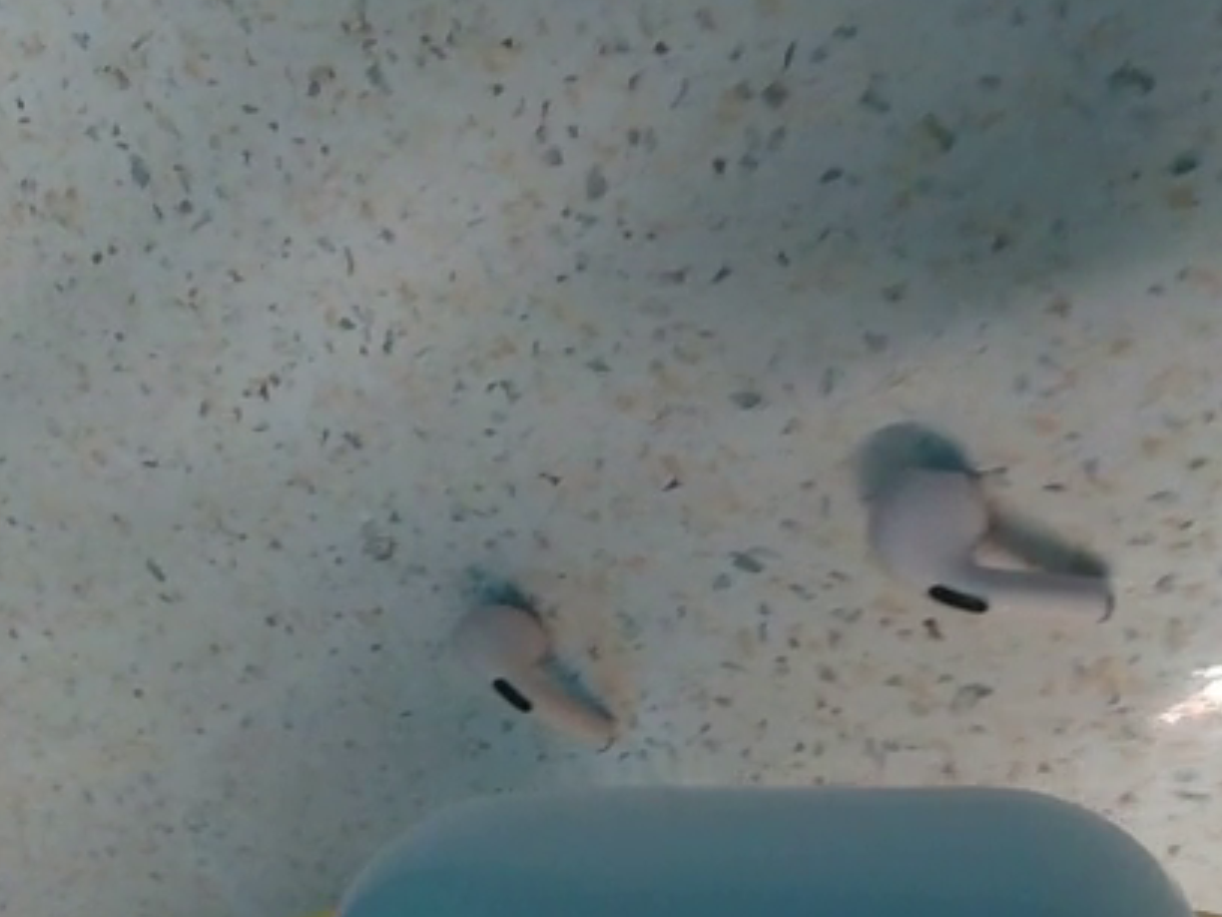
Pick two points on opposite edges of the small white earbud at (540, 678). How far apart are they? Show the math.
Real size ≈ 3.3 cm
Edges: (471, 609), (607, 745)
Apparent size = √((607 − 471)² + (745 − 609)²) = 192 px
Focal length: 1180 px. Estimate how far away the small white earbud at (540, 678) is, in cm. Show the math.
Distance from the camera = focal length × real size ÷ apparent size = 1180 × 3.3 ÷ 192 = 20.3 cm
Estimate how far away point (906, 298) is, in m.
0.148
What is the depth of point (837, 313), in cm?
15.2
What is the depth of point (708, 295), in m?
0.159
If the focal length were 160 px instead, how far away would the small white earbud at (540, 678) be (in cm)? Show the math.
Distance from the camera = focal length × real size ÷ apparent size = 160 × 3.3 ÷ 192 = 2.8 cm
